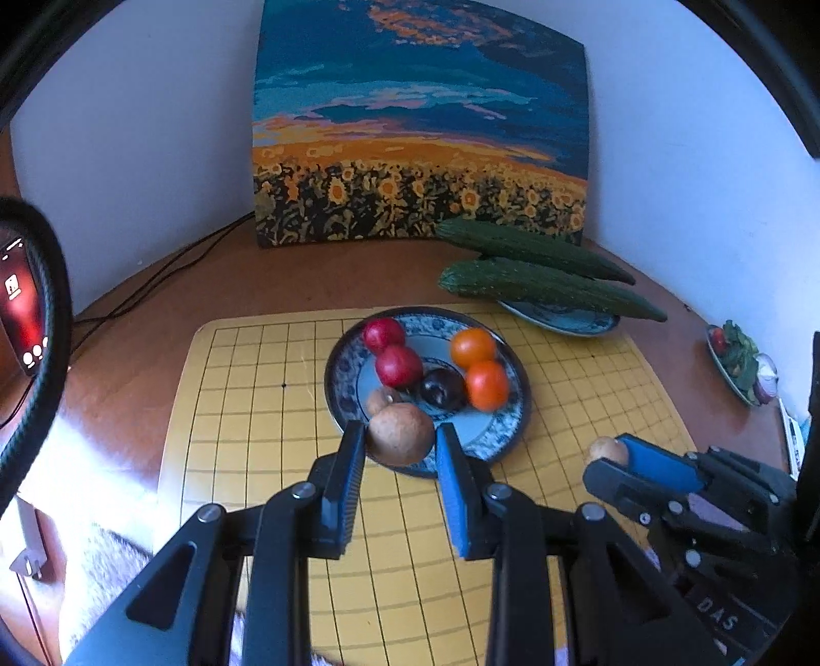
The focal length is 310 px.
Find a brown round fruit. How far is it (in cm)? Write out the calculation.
Pixel: (400, 433)
Edge pixels: (367, 434), (434, 434)
Span in the image = 434 - 367 = 67 px
True span ≈ 2.5 cm
Distance = focal length * true span / span in the image = 310 * 2.5 / 67 = 11.6 cm
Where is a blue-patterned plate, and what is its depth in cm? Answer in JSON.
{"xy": [488, 435], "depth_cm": 20.0}
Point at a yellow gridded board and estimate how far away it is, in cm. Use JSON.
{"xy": [251, 421], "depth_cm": 19.6}
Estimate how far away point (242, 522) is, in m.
0.068
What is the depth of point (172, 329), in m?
0.253
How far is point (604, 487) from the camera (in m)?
0.104
